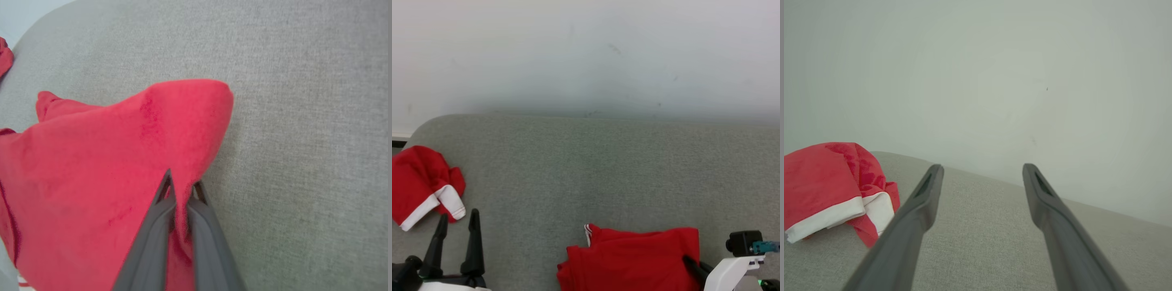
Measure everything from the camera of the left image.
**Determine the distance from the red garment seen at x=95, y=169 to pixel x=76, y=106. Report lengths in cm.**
6.0 centimeters

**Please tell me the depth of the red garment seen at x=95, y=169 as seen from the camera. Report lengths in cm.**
13.9 centimeters

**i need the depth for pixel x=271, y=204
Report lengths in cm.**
11.2 centimeters

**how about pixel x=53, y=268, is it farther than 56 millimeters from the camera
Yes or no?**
Yes

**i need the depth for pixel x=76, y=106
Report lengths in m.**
0.160 meters

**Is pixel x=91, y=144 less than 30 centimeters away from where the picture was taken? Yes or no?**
Yes

